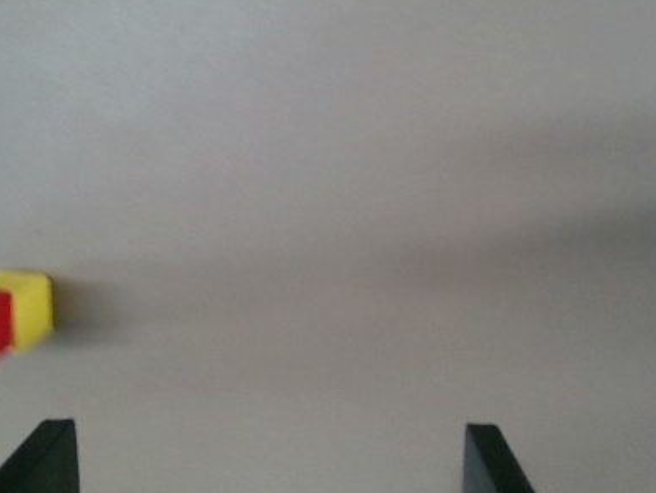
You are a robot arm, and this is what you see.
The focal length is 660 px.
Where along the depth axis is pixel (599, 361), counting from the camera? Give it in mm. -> I'd estimate 514 millimetres.
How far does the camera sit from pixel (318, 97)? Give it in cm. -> It's 48.2 centimetres away.
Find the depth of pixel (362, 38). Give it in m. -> Roughly 0.466 metres.
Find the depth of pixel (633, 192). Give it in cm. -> 47.3 centimetres from the camera.
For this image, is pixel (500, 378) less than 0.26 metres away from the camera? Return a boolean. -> False
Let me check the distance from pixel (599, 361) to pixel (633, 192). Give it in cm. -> Somewhere around 13.4 centimetres.
